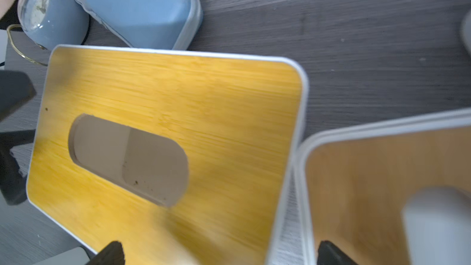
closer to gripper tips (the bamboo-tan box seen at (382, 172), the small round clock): the bamboo-tan box
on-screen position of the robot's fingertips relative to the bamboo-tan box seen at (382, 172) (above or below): below
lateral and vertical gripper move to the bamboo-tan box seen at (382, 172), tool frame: 78 mm right / 29 mm up
